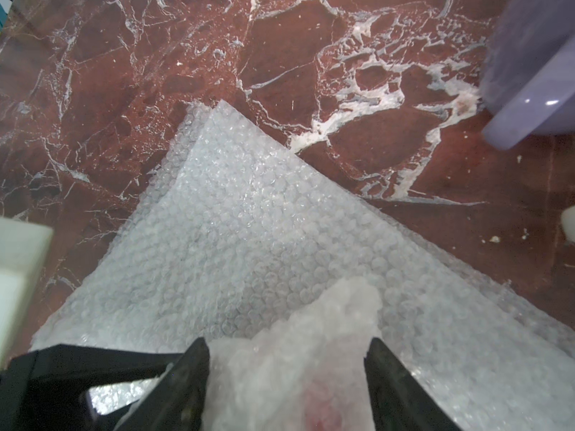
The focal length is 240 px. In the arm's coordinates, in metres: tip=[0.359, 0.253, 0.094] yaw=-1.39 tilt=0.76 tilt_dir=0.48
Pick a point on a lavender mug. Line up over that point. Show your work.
Lavender mug: at (560, 67)
Where the gripper would land: (319, 320)
Gap right in the picture ≈ 0.109 m
Gap up in the picture ≈ 0.100 m
Picture right, in the arm's axes = (cos(yaw), sin(yaw)) = (cos(-1.39), sin(-1.39)) = (0.180, -0.984)
Picture up, in the arm's axes = (-sin(yaw), cos(yaw)) = (0.984, 0.180)
Move = gap right × picture right + gap up × picture up = 0.109 × (0.180, -0.984) + 0.100 × (0.984, 0.180) = (0.118, -0.089) m
New position = tip + move = (0.359, 0.253) + (0.118, -0.089) = (0.477, 0.164) m
Length of the move = √(0.118² + (-0.089)²) = 0.148 m
Already lined up (within 0.02 m)? 0.148 ≥ 0.02, so no
